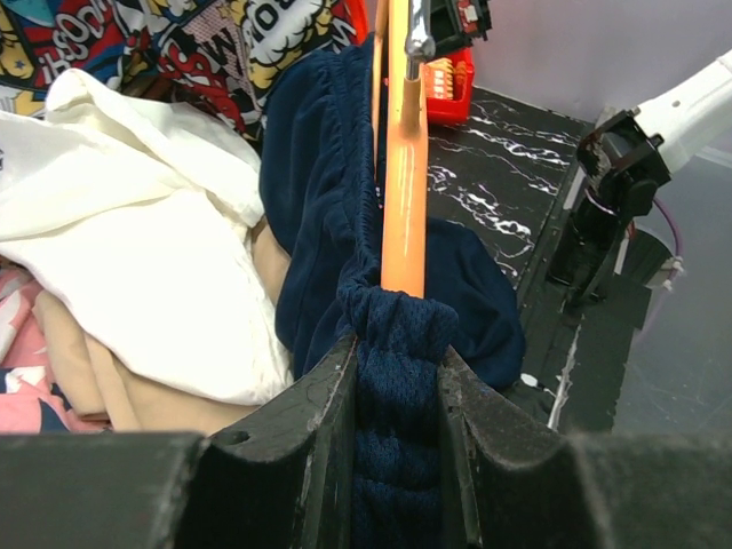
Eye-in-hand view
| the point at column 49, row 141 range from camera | 488 mm. |
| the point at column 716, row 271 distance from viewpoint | 560 mm. |
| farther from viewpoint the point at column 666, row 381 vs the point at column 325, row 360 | The point at column 666, row 381. |
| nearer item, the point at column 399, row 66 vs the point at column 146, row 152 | The point at column 399, row 66. |
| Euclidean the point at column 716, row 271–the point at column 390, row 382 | 614 mm. |
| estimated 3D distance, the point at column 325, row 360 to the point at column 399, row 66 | 88 mm. |
